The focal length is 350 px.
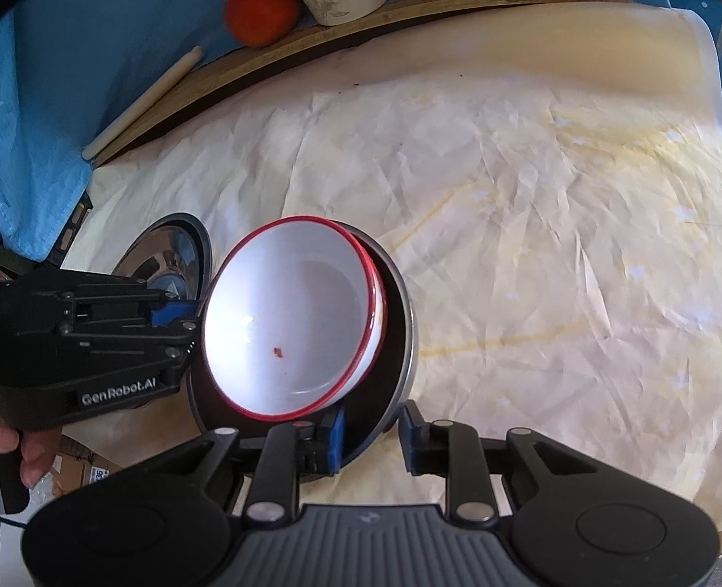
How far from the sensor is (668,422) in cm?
10.4

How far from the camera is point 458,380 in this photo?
166 millimetres

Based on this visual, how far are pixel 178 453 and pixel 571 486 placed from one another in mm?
88

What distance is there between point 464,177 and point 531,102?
0.089 metres

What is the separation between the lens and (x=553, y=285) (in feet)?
0.536

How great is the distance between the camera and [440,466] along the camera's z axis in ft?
0.303

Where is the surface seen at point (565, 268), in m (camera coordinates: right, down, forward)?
(0.105, -0.015, 0.164)

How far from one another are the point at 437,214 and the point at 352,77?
18.8 cm

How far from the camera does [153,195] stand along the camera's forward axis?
0.369 meters

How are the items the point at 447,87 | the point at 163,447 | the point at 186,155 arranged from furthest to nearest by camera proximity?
1. the point at 186,155
2. the point at 447,87
3. the point at 163,447

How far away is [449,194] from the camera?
207 millimetres

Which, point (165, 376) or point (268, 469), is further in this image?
point (165, 376)

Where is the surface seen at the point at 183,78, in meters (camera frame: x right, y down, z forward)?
(-0.213, -0.263, 0.334)

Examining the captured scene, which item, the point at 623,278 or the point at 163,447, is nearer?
the point at 623,278

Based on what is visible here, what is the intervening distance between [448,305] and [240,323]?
10.4cm

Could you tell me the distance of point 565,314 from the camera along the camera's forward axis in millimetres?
156

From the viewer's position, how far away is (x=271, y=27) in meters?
0.244

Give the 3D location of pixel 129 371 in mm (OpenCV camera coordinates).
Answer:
(-90, 28, 115)

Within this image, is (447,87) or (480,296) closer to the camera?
(480,296)

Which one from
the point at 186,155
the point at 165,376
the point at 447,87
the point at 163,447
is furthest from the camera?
the point at 186,155

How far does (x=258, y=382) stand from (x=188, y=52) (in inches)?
15.63

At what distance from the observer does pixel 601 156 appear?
0.575ft

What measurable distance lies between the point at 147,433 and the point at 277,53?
0.343 metres
